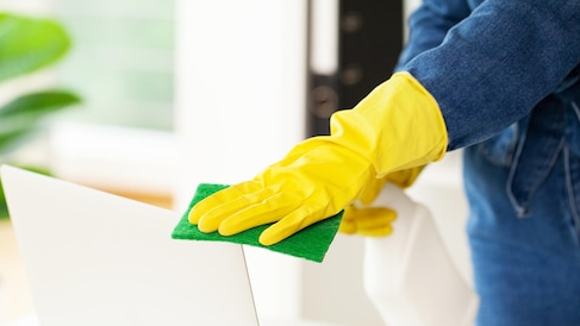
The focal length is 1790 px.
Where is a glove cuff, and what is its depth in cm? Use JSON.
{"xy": [394, 126], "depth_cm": 164.6}
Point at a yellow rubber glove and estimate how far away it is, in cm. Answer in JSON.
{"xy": [334, 165], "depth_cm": 164.2}
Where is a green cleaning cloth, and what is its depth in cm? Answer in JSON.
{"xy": [291, 245], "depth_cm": 158.4}
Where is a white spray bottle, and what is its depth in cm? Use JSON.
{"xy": [417, 286], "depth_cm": 191.9}
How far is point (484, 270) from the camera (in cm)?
224.4
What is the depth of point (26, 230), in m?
1.762
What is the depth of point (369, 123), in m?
1.641
